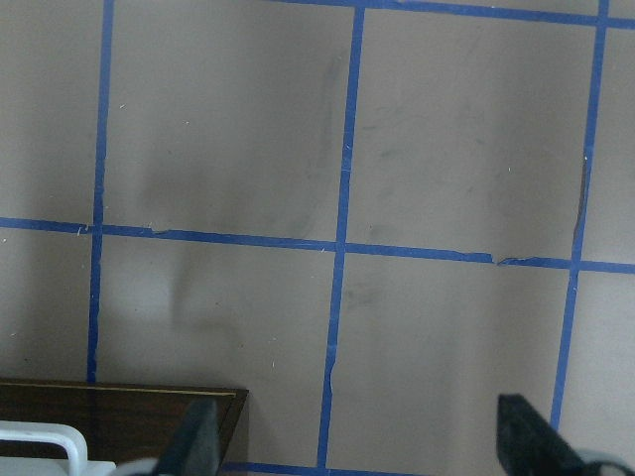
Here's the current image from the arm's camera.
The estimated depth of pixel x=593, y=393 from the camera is 47.9 cm.
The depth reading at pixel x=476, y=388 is 47.8 cm.
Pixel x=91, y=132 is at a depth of 45.5 cm.
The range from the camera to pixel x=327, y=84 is 45.3 cm.
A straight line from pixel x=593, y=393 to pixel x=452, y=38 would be 39.3 cm long.
